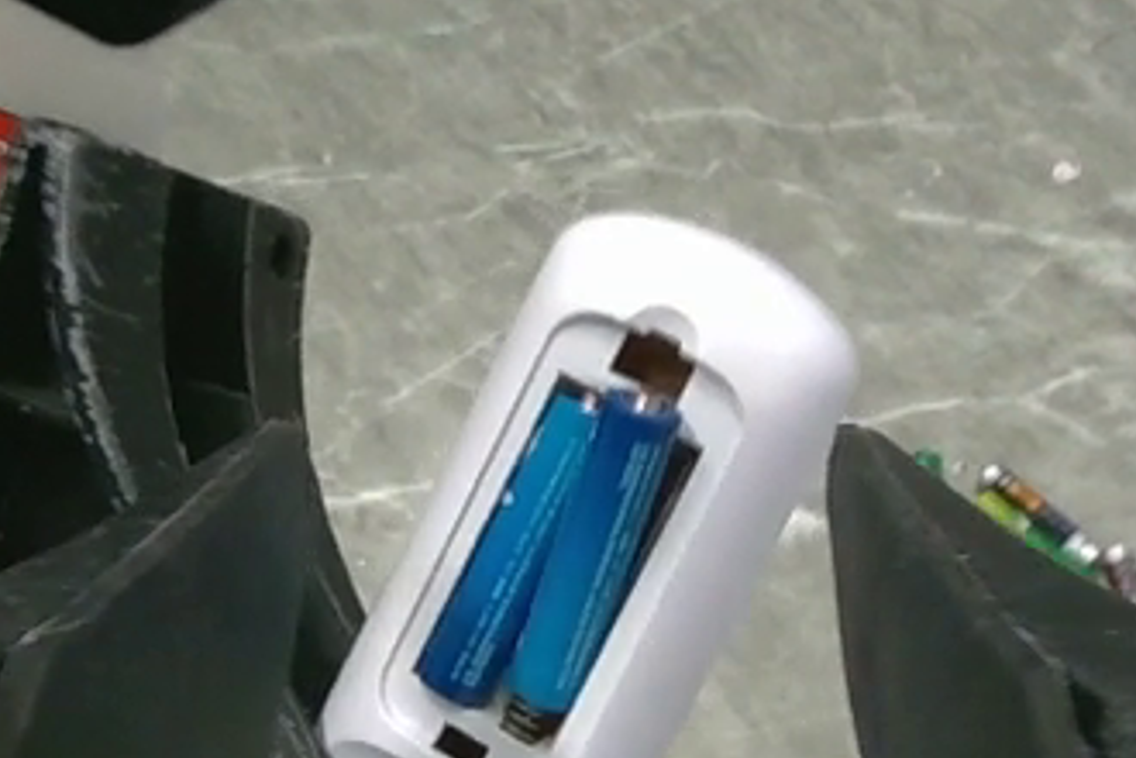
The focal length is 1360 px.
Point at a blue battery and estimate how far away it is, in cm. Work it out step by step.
Location: (483, 618)
Opposite edges: (446, 698), (586, 391)
Size in the image = sqrt((586 - 446)^2 + (698 - 391)^2) = 337 px
Physical size: about 4.4 cm
Depth = focal length * physical size / size in the image = 1360 * 4.4 / 337 = 17.8 cm
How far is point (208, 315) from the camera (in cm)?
21.7
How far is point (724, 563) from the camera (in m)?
0.178
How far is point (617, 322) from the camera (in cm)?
17.9
